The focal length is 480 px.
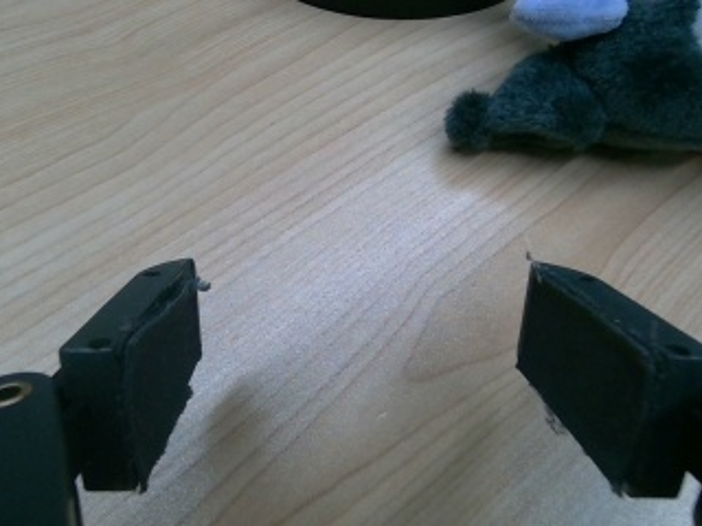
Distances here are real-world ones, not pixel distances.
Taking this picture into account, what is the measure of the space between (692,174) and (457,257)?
0.277 ft

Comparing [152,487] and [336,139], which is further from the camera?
[336,139]

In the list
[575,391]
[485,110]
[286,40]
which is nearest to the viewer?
[575,391]

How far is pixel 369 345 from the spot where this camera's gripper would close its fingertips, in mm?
17

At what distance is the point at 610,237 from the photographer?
142 millimetres

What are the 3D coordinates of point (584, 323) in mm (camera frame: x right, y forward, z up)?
(37, 79, -10)

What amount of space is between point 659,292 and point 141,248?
143 millimetres

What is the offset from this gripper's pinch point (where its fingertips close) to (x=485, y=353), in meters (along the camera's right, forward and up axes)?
(0.032, 0.008, -0.016)

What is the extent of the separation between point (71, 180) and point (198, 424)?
93 mm

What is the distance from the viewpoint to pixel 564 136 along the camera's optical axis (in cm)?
14.4

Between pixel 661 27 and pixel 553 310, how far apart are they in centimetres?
9.5

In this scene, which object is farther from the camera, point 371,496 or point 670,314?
point 670,314

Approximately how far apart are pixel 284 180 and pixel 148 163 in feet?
0.152

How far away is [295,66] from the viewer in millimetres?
181

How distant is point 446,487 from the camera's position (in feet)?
0.340

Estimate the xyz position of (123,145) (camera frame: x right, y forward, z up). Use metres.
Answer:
(-0.077, 0.155, 0.040)

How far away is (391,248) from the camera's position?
13.7 cm

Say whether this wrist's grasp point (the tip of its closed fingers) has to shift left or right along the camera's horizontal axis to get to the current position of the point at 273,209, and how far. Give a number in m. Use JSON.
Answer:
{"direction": "left", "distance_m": 0.025}

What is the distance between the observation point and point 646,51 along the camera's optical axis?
13.2cm

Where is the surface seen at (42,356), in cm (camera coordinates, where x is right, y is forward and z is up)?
(-7.9, 11.4, -2.4)

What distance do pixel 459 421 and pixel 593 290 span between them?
0.045m

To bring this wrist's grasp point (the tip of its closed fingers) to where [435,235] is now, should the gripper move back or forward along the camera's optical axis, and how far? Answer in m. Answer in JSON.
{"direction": "forward", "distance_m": 0.027}

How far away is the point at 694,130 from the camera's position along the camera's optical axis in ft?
0.455

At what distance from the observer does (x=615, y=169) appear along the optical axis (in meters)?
0.157

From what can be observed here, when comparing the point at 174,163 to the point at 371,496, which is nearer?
the point at 371,496

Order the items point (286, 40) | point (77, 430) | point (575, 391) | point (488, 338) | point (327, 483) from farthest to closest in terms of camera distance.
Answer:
point (286, 40)
point (488, 338)
point (327, 483)
point (575, 391)
point (77, 430)

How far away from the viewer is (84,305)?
0.122m
